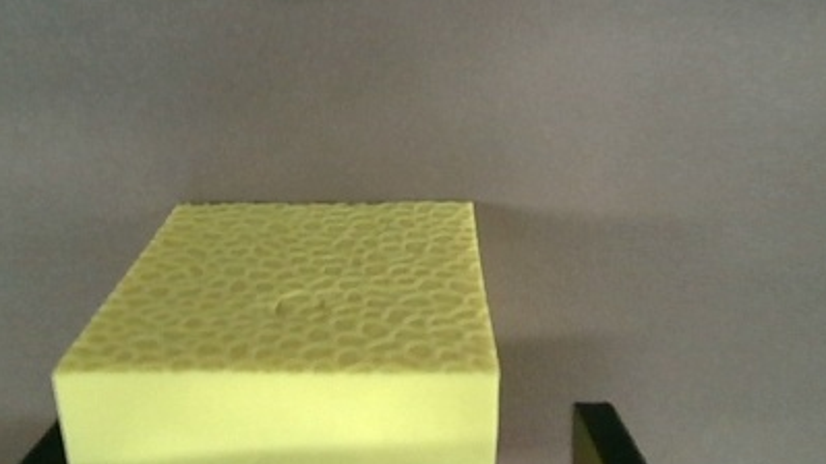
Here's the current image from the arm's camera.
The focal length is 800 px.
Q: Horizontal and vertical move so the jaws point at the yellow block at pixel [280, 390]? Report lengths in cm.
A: Move 0.5 cm to the left and 3.2 cm up.
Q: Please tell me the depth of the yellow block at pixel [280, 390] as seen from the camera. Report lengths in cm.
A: Approximately 10.5 cm.
